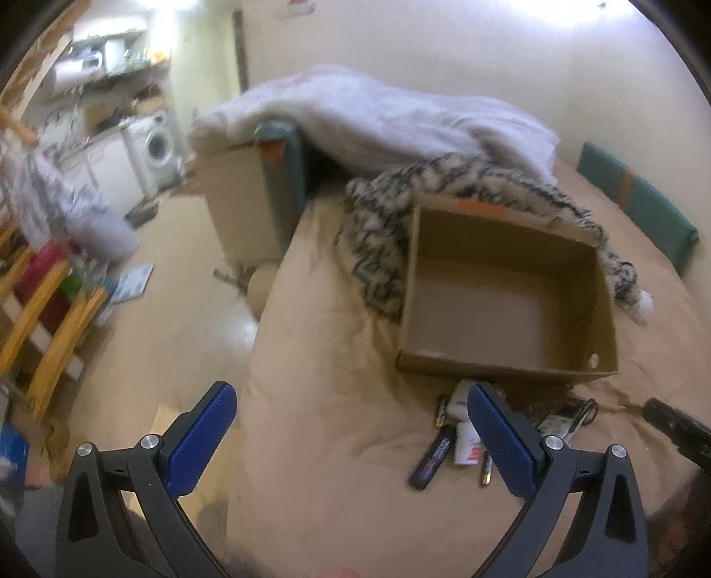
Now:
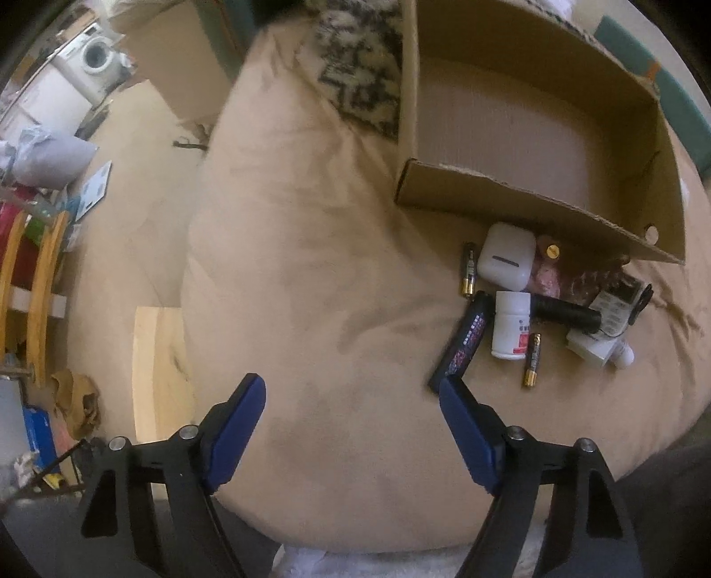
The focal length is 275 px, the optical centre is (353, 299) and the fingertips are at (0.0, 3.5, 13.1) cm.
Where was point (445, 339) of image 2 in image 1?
[421, 454]
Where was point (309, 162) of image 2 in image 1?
[341, 336]
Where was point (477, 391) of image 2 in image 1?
[447, 486]
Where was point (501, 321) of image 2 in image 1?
[461, 441]
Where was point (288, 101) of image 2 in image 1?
[328, 284]
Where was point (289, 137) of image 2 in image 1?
[328, 315]
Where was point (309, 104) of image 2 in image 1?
[343, 289]
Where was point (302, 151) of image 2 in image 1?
[337, 328]
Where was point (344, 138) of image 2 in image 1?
[366, 320]
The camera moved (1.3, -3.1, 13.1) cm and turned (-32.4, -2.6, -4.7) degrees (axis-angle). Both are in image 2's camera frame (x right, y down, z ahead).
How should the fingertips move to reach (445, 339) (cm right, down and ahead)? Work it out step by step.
In image 1: (421, 454)
Lens distortion: too large to triangulate
Estimated depth ~ 19.9 cm
Right of the camera ~ 7.0 cm
Down from the camera ~ 3.1 cm
Offset = (right, down, depth) - fingertips = (7.0, 3.1, 19.9) - (0.0, 3.5, 13.1) = (7.0, -0.4, 6.8) cm
Would the fingertips close on that exact spot? no
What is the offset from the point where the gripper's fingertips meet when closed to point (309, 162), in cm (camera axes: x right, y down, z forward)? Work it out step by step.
In image 1: (341, 336)
Lens distortion: too large to triangulate
Estimated depth ~ 22.2 cm
Right of the camera ~ -4.0 cm
Down from the camera ~ -12.3 cm
Offset = (right, down, depth) - fingertips = (-4.0, -12.3, 22.2) - (0.0, 3.5, 13.1) = (-4.0, -15.8, 9.1) cm
Would the fingertips close on that exact spot? no
